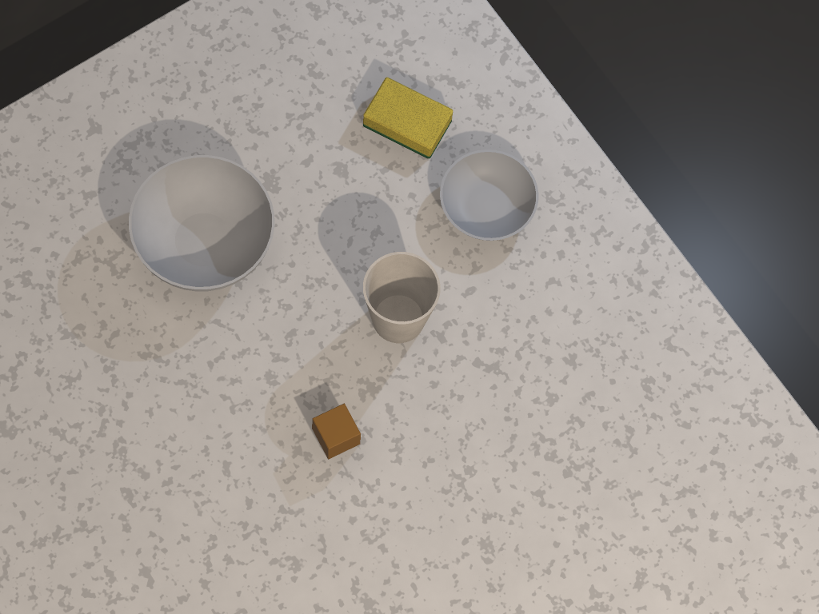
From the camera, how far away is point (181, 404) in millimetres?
2749

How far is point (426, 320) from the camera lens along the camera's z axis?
274.0cm

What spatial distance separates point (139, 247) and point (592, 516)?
593 millimetres

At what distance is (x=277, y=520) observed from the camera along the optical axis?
8.877ft

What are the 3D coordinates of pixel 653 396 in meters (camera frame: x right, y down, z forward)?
(0.277, 0.101, 2.775)

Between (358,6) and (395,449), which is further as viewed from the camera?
(358,6)

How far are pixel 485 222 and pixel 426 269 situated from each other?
14.4 centimetres

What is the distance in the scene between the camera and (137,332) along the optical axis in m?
2.78

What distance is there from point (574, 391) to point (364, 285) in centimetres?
27.4

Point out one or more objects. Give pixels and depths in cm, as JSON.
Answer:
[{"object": "block", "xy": [336, 431], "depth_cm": 270.3}]

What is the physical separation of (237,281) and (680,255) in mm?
516

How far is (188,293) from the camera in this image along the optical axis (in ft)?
9.18

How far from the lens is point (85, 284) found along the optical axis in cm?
279.5

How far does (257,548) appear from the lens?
2694mm

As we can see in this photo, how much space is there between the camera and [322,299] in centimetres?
280.0

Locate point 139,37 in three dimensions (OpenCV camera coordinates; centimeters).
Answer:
(-32.0, -31.9, 290.8)
